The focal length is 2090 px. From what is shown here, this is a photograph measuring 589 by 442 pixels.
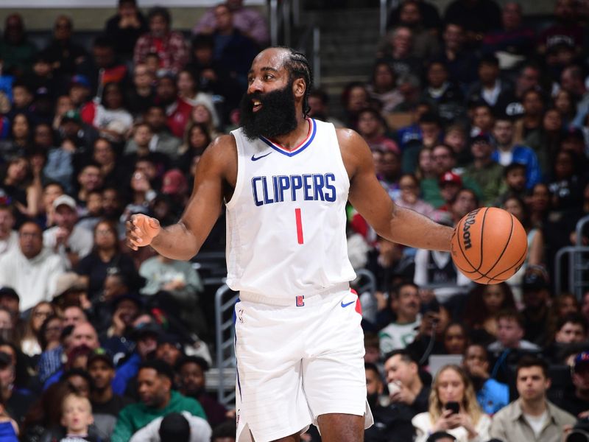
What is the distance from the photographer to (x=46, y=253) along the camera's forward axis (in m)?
19.2

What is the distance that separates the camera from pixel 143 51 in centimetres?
2483

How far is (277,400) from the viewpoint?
27.5 feet

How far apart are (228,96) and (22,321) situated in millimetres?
6379

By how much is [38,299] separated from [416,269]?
349 centimetres

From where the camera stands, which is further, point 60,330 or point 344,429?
point 60,330

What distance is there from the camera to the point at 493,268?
28.9 ft

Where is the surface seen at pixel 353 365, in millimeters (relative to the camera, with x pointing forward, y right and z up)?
(8484, 241, -588)

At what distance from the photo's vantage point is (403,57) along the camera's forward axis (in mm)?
23922

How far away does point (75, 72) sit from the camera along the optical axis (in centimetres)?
2537

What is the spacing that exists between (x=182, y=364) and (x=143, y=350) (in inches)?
24.5

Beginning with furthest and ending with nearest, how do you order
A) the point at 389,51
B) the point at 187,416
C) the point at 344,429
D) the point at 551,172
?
1. the point at 389,51
2. the point at 551,172
3. the point at 187,416
4. the point at 344,429

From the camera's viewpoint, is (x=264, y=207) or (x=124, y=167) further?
(x=124, y=167)

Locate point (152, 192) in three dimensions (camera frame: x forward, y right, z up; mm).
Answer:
(20641, -1402, 280)

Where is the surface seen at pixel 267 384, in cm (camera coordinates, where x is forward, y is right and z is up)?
(841, -11, -66)

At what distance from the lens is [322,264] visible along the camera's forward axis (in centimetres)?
849

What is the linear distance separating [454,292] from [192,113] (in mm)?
5292

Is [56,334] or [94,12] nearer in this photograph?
[56,334]

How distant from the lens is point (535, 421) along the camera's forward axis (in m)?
14.1

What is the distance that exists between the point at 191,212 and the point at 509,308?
319 inches

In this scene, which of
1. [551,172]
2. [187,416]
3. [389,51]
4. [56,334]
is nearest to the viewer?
[187,416]

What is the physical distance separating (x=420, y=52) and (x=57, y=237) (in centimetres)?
630

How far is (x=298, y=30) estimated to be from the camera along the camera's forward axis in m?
27.6
